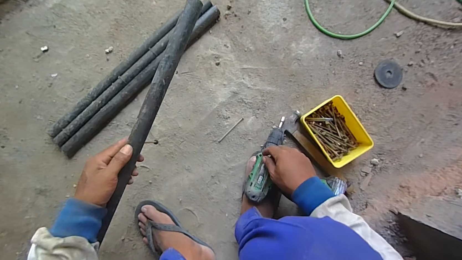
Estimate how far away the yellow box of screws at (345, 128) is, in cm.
57.8
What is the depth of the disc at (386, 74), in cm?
61.5
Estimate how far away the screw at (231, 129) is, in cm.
63.9
